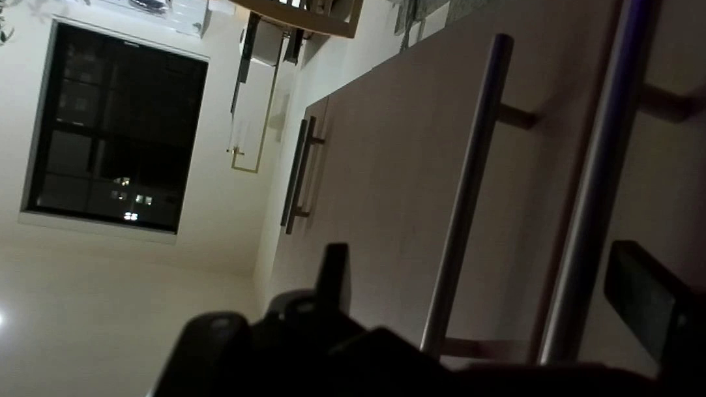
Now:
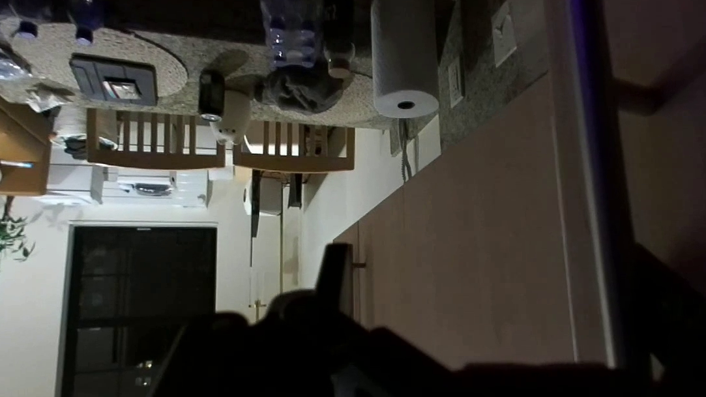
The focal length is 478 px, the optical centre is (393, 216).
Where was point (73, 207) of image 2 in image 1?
[58, 1]
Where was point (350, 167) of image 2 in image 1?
[350, 34]
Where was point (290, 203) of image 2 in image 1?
[286, 57]
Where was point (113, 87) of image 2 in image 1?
out of view
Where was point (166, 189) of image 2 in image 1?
[160, 7]
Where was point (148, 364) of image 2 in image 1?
[125, 180]
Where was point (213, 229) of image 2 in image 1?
[204, 64]
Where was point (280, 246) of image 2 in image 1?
[269, 99]
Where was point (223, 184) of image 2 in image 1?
[223, 18]
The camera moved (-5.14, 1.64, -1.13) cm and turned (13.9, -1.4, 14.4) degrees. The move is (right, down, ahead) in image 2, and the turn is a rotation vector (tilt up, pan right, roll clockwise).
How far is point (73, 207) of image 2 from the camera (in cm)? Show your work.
Match in image 1: (58, 1)
Lens distortion: small
Corrected for the turn = (58, 1) rotated by (-13.9, 1.4, -14.4) degrees = (66, 210)
Parallax in x = 66 − 73 = -7 px, too small to triangulate
Depth by eye ≈ 442.4 cm
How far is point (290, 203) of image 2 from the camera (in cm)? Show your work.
Match in image 1: (286, 57)
Lens distortion: small
Corrected for the turn = (286, 57) rotated by (-13.9, 1.4, -14.4) degrees = (282, 206)
Parallax in x = 282 − 290 = -8 px, too small to triangulate
Depth by eye ≈ 349.6 cm
